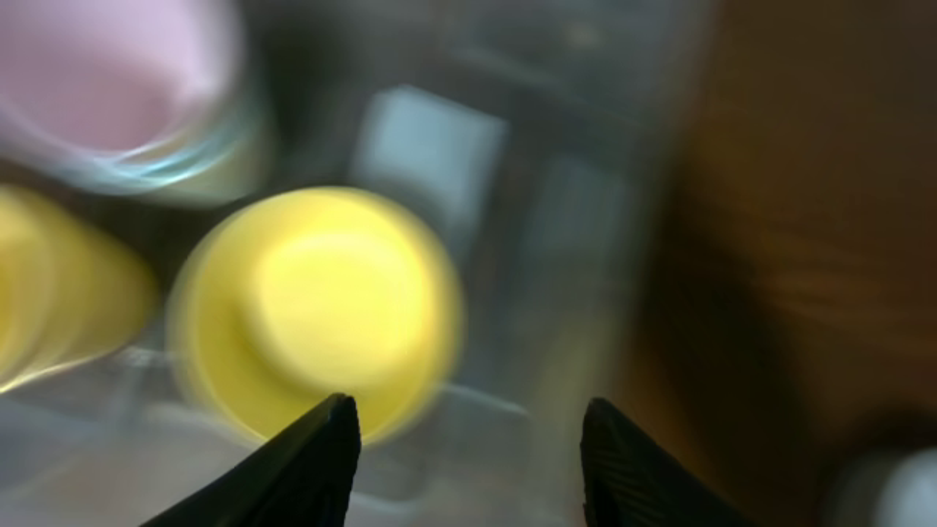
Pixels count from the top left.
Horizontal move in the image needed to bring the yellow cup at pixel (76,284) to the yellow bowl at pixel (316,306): right.
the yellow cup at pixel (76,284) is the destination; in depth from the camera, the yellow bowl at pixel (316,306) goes closer
